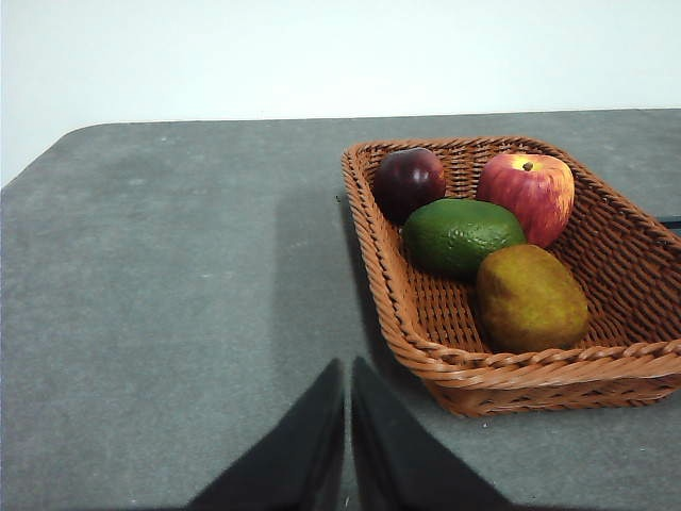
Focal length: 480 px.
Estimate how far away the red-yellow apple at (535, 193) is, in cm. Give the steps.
Actual span ≈ 7.0 cm
Endpoints: (494, 157), (567, 220)
Span in pixels = √((567 − 494)² + (220 − 157)²) = 96 px
Distance from the camera = focal length × actual span / span in pixels = 480 × 7.0 / 96 = 35.0 cm
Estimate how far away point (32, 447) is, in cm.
23.9
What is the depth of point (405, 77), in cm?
69.7
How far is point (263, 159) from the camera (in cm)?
57.1
